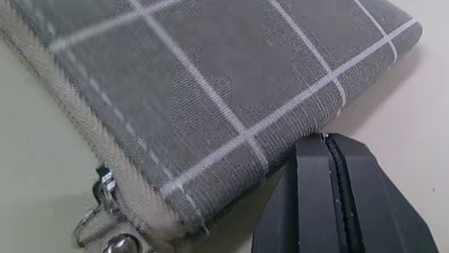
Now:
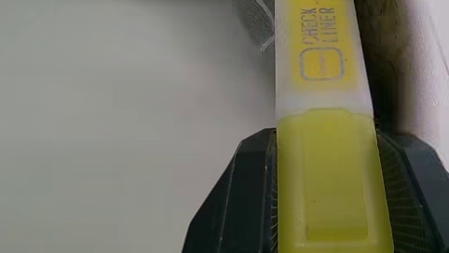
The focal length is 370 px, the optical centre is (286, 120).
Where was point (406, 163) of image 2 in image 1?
on the gripper
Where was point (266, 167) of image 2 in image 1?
on the gripper
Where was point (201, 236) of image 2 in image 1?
on the gripper
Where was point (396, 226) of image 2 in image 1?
on the gripper
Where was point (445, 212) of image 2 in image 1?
on the gripper
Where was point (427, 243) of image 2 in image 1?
on the gripper
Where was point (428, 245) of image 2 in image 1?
on the gripper
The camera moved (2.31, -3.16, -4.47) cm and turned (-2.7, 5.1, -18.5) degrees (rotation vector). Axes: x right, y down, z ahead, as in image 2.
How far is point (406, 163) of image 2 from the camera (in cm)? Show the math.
Match in image 1: it moves with the camera, so can't triangulate
Estimated depth: about 7.3 cm
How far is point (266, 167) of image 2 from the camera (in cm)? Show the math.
Match in image 1: it moves with the camera, so can't triangulate
Estimated depth: about 7.5 cm
